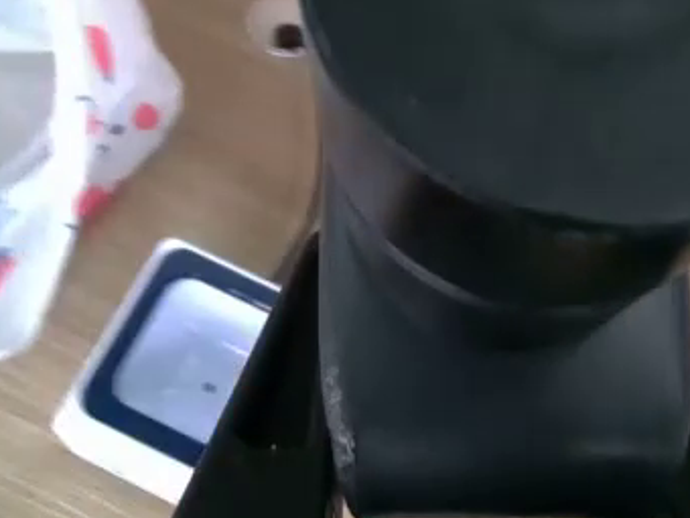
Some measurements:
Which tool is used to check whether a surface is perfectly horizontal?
A spirit level.
Range to the surface at (112, 80)? [m] Use a full sentence.
Looking through the camera, the surface at (112, 80) is about 0.398 m away.
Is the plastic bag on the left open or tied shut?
The bag appears to be open.
Who is nearer to the camera, the point at (185, 372) or the surface at (307, 189)? Use a full sentence.
Of the two, the point at (185, 372) and the surface at (307, 189), the one nearest the camera is the point at (185, 372).
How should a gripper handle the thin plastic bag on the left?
It should pinch a fold of the plastic gently and lift slowly to avoid tearing it.
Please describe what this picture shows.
A large black device fills the right side of the view above a wood-toned surface, with a white and dark blue rectangular object and a white plastic bag with red markings on the left.
How far does the surface at (161, 391) lie from the point of view of this shot? [m] Use a full sentence.
Relative to the camera, the surface at (161, 391) sits at a depth of 0.338 m.
